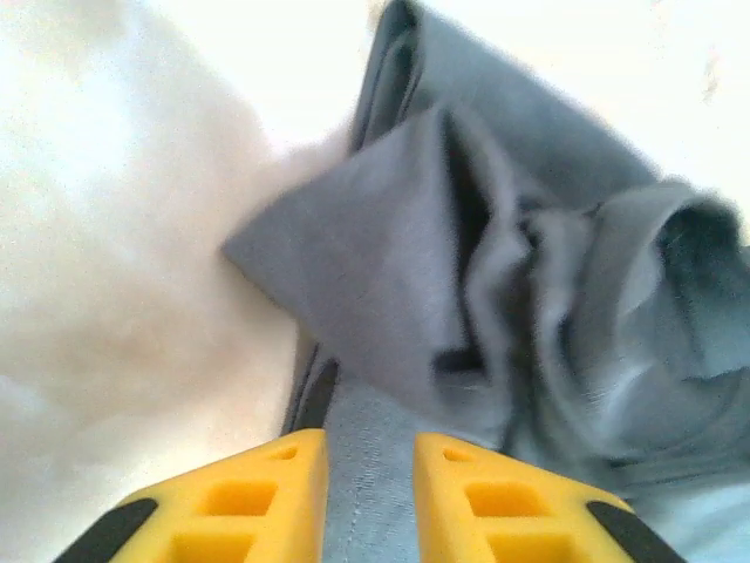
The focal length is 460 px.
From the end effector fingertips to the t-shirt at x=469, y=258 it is 0.05 metres.
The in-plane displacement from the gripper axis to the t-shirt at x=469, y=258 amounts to 0.02 metres right and 0.03 metres up.
